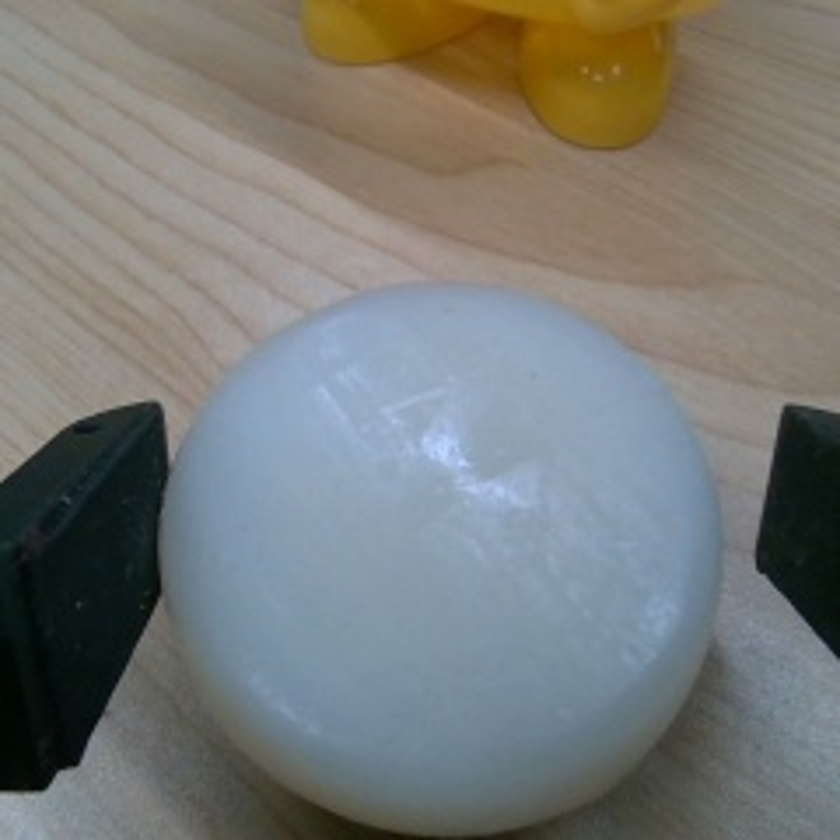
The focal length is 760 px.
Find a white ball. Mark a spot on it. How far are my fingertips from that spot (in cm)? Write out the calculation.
Where the fingertips would meet: pixel (465, 464), depth ≈ 11.2 cm
White ball: pixel (439, 551), depth ≈ 8.2 cm
Forward = object depth - fingertip depth = 8.2 - 11.2 = -3.0 cm
Right of the fingertips ≈ -0.5 cm
Down from the fingertips ≈ 0.8 cm
Total distance = sqrt(forward^2 + right^2 + down^2) = sqrt((-3.0)^2 + (-0.5)^2 + 0.8^2) = 3.1 cm
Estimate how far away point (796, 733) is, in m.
0.10
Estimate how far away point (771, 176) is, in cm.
15.6
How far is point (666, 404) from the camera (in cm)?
9.5
